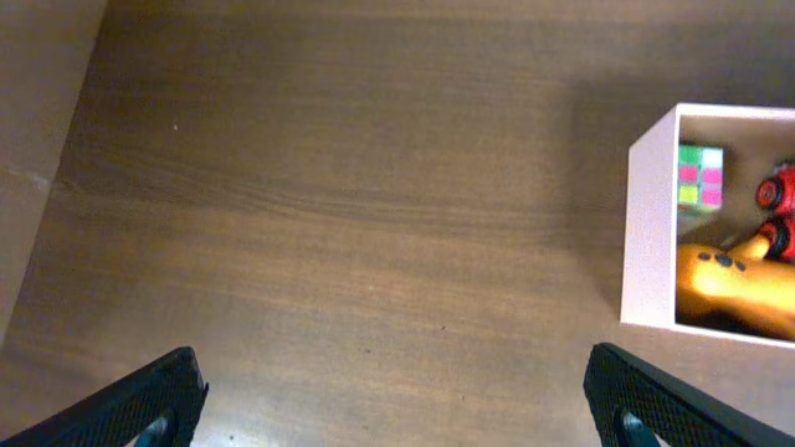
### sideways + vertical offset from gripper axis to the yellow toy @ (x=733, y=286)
11.0 inches to the right, then 4.8 inches down

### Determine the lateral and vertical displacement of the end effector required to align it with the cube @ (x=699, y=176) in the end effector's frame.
10.8 inches to the right, then 1.9 inches down

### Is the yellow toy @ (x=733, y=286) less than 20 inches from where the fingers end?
yes

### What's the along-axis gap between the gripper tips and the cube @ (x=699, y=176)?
10.9 inches

